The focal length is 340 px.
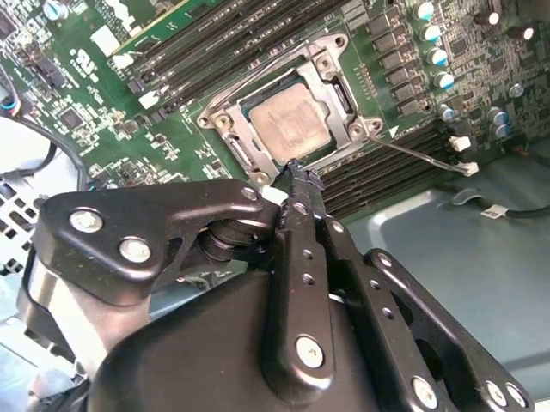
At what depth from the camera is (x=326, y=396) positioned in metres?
0.063

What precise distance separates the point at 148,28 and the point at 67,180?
15.2cm

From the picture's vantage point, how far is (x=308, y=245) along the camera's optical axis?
0.317ft

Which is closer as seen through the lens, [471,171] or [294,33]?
[294,33]

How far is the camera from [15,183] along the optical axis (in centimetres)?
24.9

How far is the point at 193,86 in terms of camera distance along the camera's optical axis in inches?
7.99

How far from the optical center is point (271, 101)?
0.202 meters

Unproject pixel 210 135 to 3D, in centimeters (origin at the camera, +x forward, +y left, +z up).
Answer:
(22.2, 4.1, 4.5)

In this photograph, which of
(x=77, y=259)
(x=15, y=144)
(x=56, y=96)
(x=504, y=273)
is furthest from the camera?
(x=15, y=144)

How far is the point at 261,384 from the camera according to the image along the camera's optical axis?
6.0 cm

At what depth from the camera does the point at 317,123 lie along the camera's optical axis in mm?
209

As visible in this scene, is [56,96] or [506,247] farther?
[56,96]

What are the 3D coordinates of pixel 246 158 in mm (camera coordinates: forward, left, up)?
(224, 18, 30)

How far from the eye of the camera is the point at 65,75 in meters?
0.203

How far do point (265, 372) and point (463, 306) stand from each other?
146mm

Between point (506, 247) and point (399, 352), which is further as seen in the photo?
point (506, 247)

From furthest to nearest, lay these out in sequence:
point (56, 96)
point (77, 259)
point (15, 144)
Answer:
point (15, 144) → point (56, 96) → point (77, 259)

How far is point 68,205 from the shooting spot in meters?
0.070

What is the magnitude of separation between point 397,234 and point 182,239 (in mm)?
177

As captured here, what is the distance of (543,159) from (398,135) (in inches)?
3.24

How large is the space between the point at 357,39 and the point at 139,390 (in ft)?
0.644

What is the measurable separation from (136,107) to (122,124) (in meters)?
0.016

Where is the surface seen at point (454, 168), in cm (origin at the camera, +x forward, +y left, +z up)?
(22.0, -11.7, 2.3)
